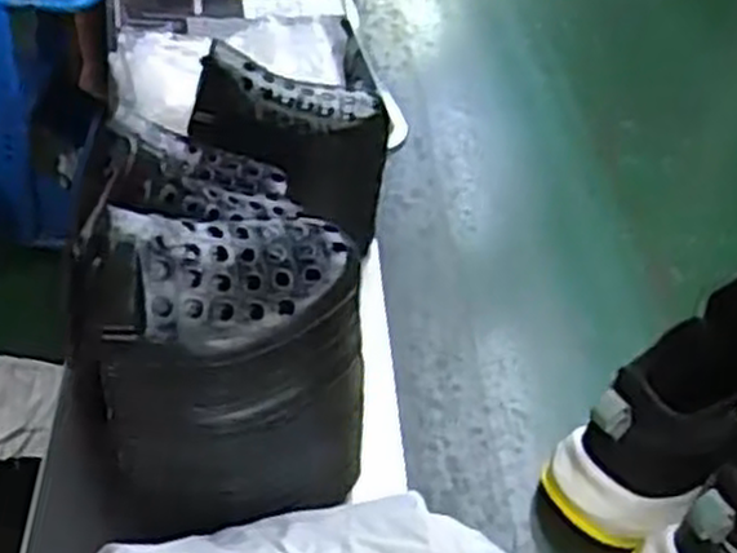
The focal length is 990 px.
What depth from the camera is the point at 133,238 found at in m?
0.499

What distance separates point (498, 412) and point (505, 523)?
9.7cm

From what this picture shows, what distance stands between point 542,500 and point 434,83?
55.6 cm

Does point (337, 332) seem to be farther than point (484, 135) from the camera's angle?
No

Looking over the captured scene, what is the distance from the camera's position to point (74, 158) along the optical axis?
1.744 m

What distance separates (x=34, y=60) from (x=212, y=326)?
4.692ft

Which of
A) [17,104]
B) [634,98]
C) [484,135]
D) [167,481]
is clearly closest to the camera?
[167,481]

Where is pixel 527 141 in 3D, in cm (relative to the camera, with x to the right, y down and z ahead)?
(16.4, -14.2, 107.3)

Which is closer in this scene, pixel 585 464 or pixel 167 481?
pixel 167 481

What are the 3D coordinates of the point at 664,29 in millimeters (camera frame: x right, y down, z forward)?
(371, -314, 1318)

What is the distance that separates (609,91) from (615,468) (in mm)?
624

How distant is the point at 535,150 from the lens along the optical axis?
1.063 m

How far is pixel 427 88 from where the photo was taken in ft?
3.553

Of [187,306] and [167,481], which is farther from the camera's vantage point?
[167,481]

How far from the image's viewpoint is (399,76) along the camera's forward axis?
1094mm

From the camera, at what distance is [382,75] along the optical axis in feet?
3.558

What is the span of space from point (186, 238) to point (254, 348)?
0.068m

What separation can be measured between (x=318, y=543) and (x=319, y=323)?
11.8 centimetres

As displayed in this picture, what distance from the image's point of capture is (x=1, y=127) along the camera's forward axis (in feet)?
5.251

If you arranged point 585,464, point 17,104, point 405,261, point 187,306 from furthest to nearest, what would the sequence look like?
point 17,104
point 405,261
point 585,464
point 187,306

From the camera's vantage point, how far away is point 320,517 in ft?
1.829

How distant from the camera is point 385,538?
1.752 ft

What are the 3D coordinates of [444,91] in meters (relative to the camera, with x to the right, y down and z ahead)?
(0.080, -0.200, 1.095)
